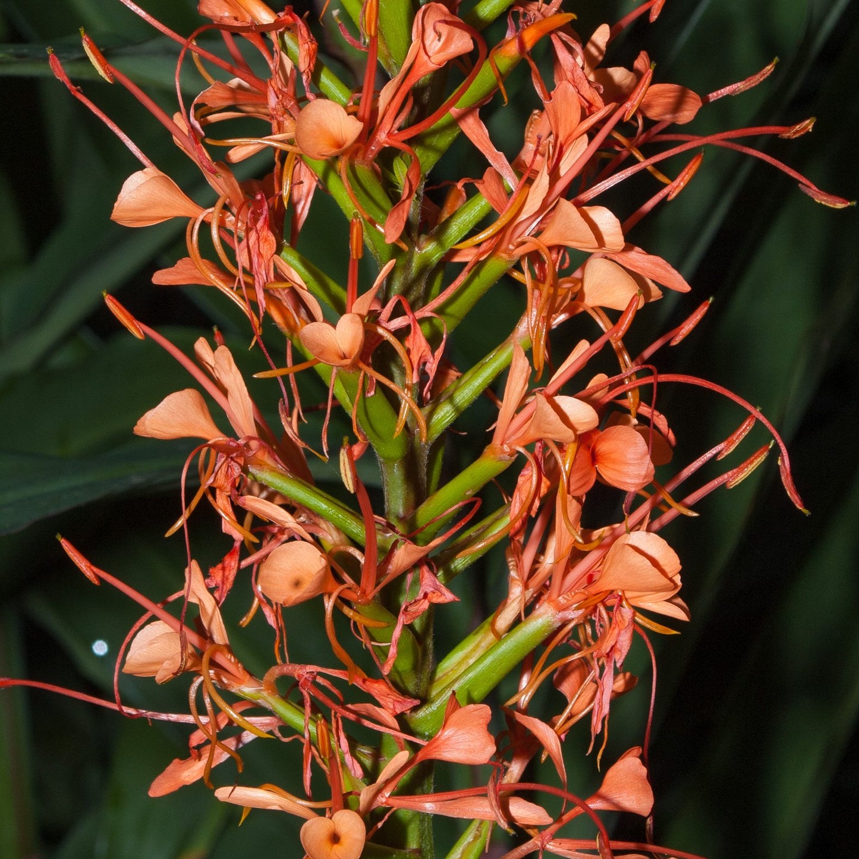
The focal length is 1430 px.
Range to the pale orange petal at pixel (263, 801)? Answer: 0.280 meters.
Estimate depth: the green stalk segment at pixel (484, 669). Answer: 0.298 meters.
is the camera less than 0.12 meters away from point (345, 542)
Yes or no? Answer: No.
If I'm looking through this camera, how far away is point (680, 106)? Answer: 0.308 meters.
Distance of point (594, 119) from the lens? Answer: 0.281 meters.
